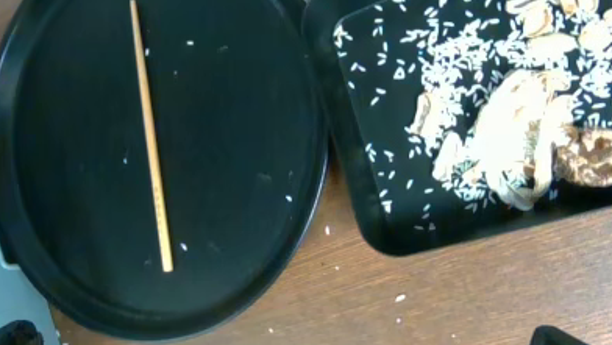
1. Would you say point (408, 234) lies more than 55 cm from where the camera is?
no
